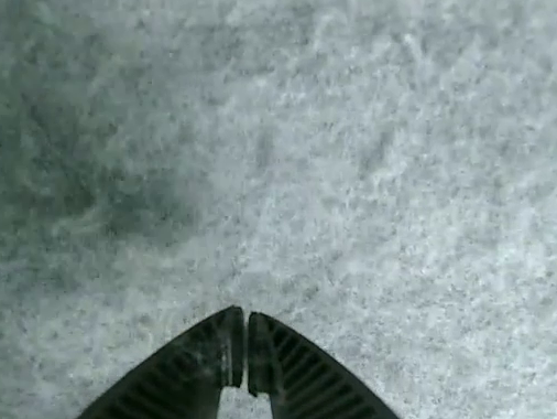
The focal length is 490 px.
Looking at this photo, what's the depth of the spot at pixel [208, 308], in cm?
Approx. 17.6 cm.

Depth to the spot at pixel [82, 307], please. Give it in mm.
Approx. 173 mm.

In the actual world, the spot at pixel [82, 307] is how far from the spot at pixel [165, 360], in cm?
Approx. 8.5 cm.

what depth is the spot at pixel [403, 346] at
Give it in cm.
Approx. 17.3 cm.

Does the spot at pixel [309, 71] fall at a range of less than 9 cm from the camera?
No.

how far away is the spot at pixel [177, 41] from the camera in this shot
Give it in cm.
Approx. 17.0 cm.

